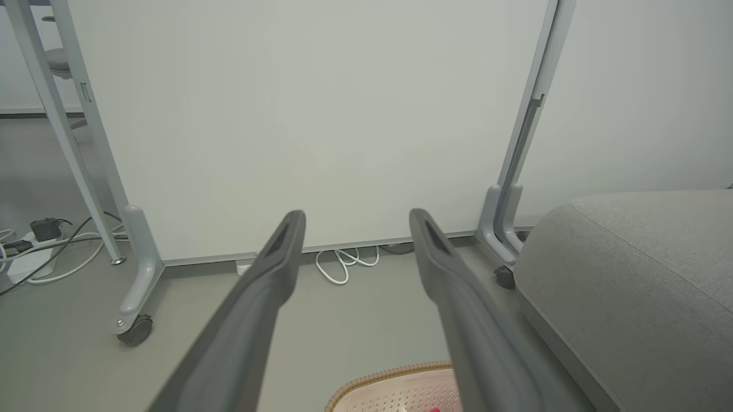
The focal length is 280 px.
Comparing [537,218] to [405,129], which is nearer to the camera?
[405,129]

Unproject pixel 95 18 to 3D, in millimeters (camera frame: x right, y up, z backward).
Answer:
(-482, 320, -462)

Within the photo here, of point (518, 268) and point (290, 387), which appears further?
point (518, 268)

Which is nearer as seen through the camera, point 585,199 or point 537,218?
point 585,199

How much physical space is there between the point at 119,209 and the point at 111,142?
16.5 centimetres

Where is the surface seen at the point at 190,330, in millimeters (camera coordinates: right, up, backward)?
(-406, -307, -628)

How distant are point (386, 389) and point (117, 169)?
69.7 centimetres

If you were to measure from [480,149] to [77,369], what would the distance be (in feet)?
3.468

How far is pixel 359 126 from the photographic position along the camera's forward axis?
2.182ft

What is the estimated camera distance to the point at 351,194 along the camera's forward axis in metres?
0.747

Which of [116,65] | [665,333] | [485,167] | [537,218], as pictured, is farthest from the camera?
[537,218]

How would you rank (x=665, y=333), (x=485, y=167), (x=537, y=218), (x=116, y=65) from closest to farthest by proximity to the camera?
(x=665, y=333), (x=116, y=65), (x=485, y=167), (x=537, y=218)

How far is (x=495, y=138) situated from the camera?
763 millimetres

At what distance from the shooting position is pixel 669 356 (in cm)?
34.7

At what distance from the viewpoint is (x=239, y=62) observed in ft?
1.802

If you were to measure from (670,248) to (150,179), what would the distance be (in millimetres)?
976

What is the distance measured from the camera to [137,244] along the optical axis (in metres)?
0.663

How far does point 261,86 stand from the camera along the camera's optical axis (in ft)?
1.896

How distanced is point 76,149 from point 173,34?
1.425 feet

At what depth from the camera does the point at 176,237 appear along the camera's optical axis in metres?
0.693

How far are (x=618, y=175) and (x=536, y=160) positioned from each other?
1.179ft

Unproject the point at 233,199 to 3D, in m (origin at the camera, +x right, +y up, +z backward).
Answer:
(-0.327, -0.006, -0.681)

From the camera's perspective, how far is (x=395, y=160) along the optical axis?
2.385 feet
